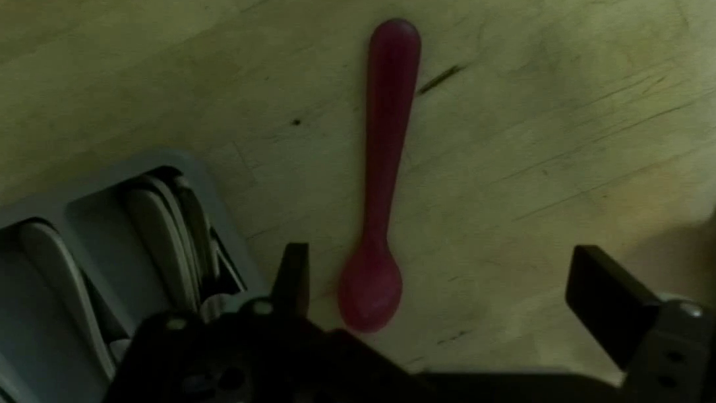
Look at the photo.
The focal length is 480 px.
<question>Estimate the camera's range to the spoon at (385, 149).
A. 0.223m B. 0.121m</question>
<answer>A</answer>
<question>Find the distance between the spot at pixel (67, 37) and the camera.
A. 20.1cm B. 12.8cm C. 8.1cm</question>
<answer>A</answer>
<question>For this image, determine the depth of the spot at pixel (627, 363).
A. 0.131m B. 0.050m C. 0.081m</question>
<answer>A</answer>
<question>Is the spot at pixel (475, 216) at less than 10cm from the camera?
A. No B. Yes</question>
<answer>A</answer>
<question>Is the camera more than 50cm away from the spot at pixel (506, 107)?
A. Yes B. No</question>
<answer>B</answer>
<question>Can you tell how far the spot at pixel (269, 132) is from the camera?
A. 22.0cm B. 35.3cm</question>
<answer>A</answer>
